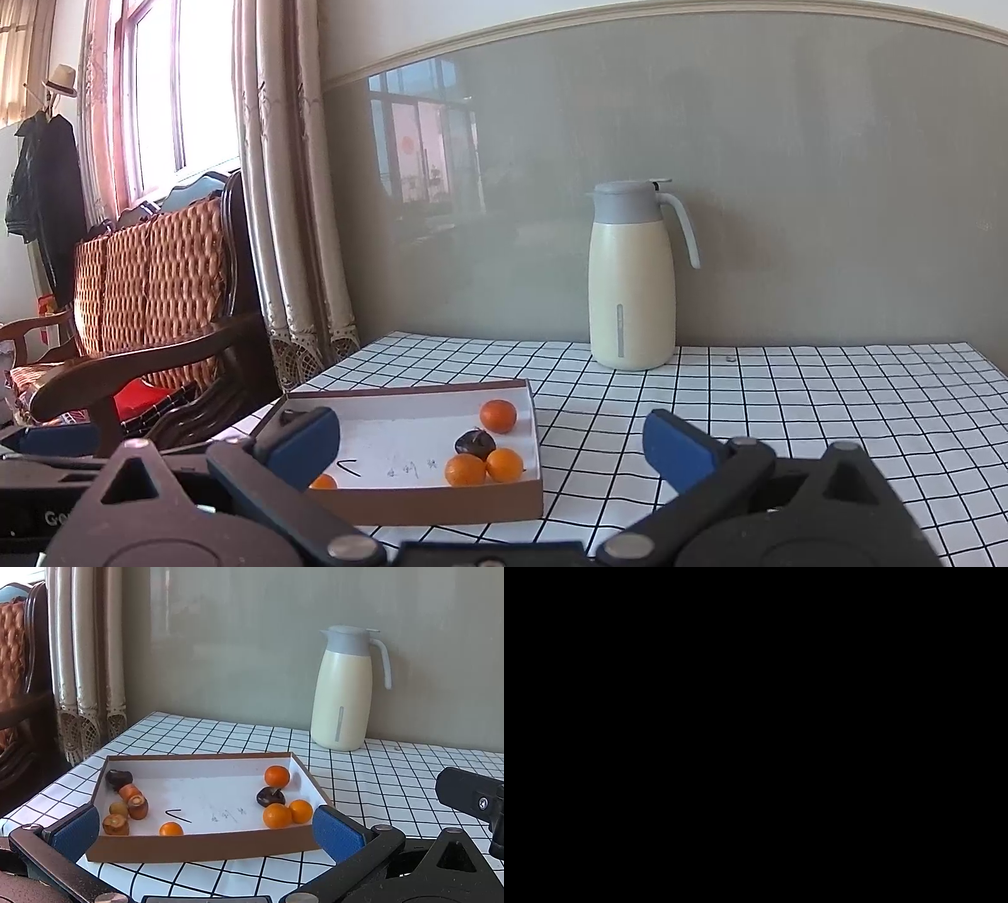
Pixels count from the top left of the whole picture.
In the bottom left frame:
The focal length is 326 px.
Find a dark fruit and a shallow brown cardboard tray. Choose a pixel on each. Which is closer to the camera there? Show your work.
Dark fruit: pixel (271, 797), depth ≈ 47.9 cm
Shallow brown cardboard tray: pixel (203, 851), depth ≈ 37.4 cm
Depths: 37.4 < 47.9
Closer: shallow brown cardboard tray
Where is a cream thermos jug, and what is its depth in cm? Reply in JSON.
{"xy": [342, 690], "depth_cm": 64.6}
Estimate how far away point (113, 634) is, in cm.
81.1
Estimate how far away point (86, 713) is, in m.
0.828
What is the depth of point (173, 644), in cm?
85.3
